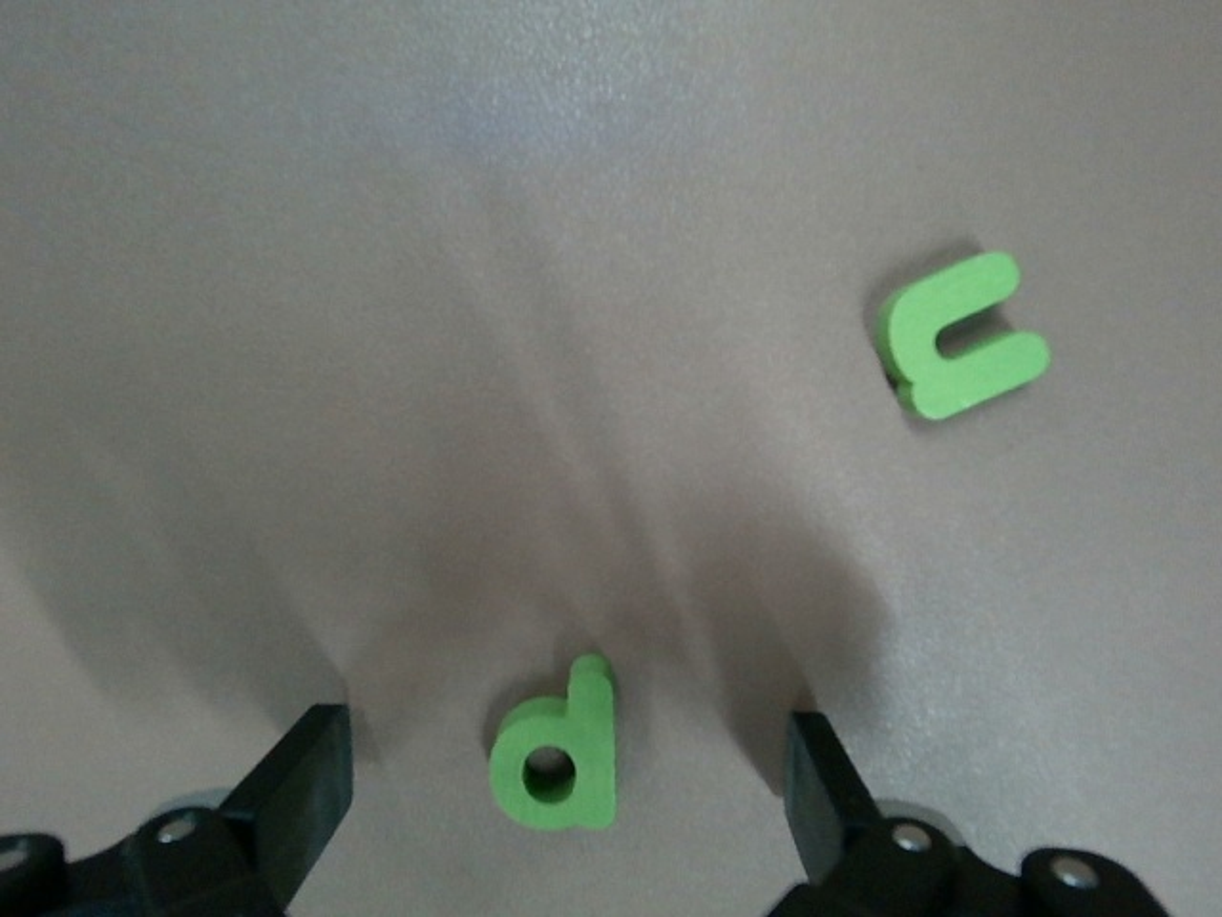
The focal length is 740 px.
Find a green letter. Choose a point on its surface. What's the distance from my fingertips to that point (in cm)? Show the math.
Where the fingertips would meet: pixel (570, 746), depth ≈ 16.4 cm
Green letter: pixel (579, 725), depth ≈ 14.0 cm
Ahead = object depth − fingertip depth = 14.0 − 16.4 = -2.4 cm
Right of the fingertips ≈ 0.3 cm
Down from the fingertips ≈ -1.3 cm
Total distance = √(ahead² + right² + down²) = √((-2.4)² + 0.3² + (-1.3)²) = 2.7 cm
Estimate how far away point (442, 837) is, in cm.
15.1
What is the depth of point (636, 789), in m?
0.148
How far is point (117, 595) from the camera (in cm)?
14.5
